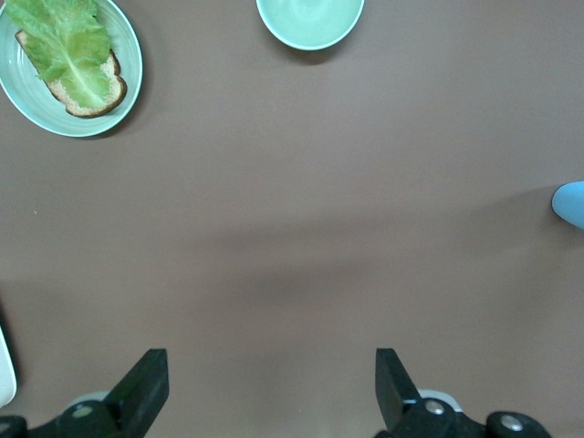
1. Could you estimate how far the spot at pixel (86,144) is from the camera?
Approx. 52.6 cm.
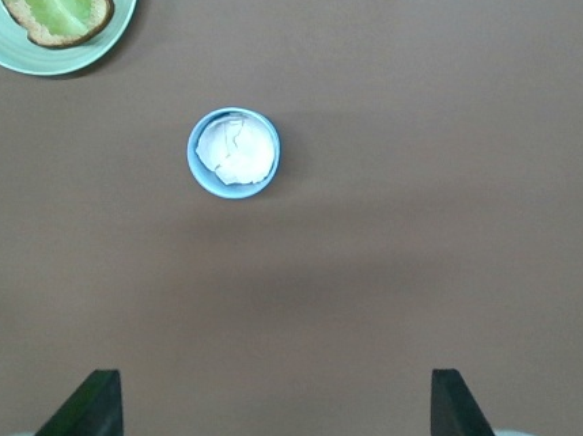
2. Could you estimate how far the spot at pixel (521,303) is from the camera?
Approx. 58.2 cm.
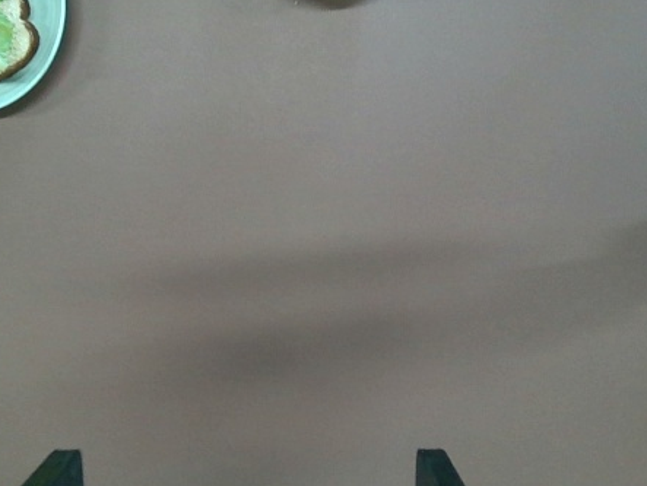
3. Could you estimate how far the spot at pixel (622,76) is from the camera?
Approx. 53.7 cm.
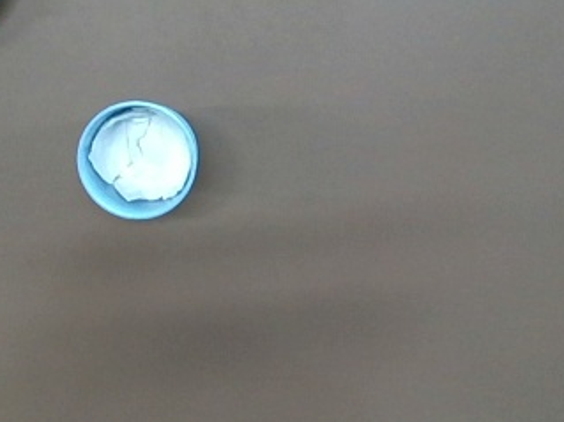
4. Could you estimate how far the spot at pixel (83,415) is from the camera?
Approx. 59.5 cm.
